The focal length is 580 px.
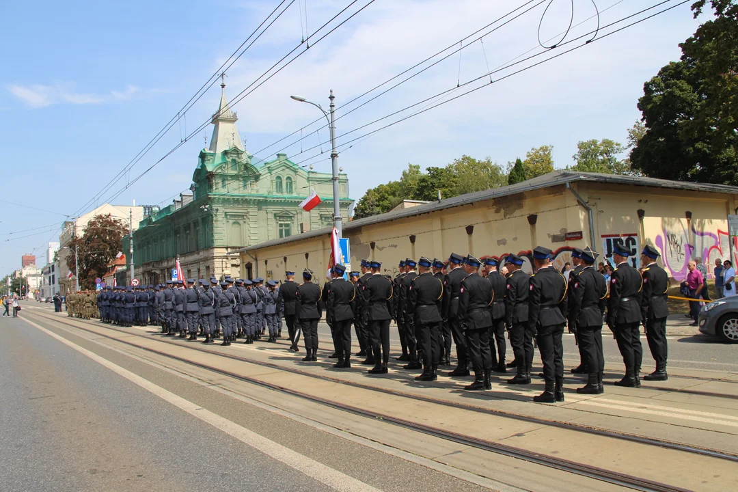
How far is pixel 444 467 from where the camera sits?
494cm

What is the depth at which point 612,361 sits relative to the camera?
996cm

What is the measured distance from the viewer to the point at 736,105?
60.3 feet

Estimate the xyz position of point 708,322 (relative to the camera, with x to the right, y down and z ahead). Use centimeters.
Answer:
(704, 158, 1202)

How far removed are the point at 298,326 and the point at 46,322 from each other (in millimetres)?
26895

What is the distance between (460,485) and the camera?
4508 millimetres

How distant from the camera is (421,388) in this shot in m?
8.41

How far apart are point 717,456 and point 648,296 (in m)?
3.49

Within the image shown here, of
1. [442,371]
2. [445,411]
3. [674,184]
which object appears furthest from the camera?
[674,184]

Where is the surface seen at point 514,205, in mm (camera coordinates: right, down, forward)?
(5511, -1536, 21875)

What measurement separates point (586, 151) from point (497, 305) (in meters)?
62.5

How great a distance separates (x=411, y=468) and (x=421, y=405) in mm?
2366

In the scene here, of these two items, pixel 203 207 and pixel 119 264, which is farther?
pixel 119 264

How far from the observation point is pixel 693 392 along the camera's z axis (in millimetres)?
7168

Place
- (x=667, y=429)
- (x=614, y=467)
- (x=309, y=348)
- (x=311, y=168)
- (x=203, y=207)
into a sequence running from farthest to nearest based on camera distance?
(x=311, y=168), (x=203, y=207), (x=309, y=348), (x=667, y=429), (x=614, y=467)

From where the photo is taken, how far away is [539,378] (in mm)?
8844

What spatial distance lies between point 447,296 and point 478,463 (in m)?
4.73

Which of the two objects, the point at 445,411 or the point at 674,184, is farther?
the point at 674,184

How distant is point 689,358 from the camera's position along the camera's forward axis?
9.98 m

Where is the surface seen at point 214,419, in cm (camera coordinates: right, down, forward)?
(-187, 210, 704)

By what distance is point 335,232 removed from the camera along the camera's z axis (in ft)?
69.5

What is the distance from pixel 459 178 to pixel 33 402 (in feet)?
180
